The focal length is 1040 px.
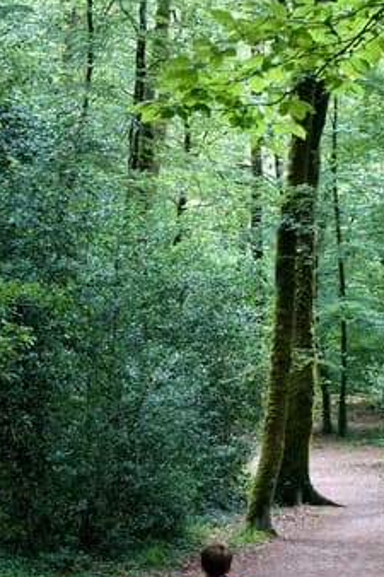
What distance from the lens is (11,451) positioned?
1584 cm

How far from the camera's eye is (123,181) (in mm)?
19271

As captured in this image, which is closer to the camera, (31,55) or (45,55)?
(31,55)

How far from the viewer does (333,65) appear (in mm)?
6217

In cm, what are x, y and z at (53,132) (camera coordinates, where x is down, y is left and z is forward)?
(-245, 219, 1694)

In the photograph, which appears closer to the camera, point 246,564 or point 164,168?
point 246,564

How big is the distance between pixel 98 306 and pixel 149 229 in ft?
9.80

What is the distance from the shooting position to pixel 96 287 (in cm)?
1634

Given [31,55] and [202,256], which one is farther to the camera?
[202,256]

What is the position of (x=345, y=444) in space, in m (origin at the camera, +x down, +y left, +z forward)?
(5.65, -5.58, 37.11)

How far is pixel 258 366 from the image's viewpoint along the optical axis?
2195 cm

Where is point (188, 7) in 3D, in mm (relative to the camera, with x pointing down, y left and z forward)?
(-6600, 68, 25613)

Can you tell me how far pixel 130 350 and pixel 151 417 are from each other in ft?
3.63

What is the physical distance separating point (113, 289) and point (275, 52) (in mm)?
10683

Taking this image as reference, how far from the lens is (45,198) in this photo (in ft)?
52.8

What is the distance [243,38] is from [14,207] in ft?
34.0

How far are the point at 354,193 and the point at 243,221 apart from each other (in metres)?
3.65

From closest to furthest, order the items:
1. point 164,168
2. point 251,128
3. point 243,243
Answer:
point 251,128, point 164,168, point 243,243

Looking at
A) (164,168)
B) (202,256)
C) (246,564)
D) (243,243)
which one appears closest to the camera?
(246,564)

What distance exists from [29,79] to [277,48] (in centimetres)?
1199

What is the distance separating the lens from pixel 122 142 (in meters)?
19.5

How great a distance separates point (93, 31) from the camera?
24.2 meters

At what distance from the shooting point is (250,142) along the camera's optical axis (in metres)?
6.82
